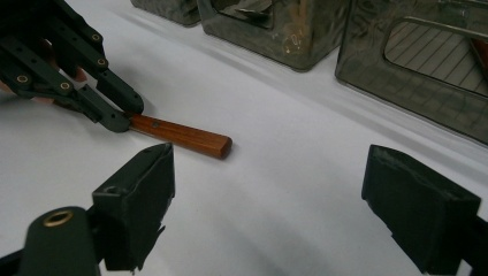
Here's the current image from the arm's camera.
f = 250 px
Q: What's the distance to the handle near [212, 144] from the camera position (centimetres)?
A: Its depth is about 17 cm.
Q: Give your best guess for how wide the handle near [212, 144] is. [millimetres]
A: I'd say 15 mm.
